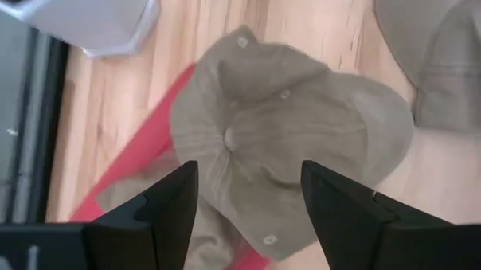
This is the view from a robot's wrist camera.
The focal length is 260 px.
From the gripper's perspective, how far above or below its aim is the tan hat seen at (428, 12)?
a) down by 0.081 m
b) up by 0.081 m

b

how much to nudge the hand left or right for the tan hat seen at (428, 12)
a) left by 0.216 m
b) right by 0.216 m

b

How far past the fingertips, in the pointing direction, is the tan hat seen at (428, 12)?
a) 0.220 m
b) 0.137 m

a

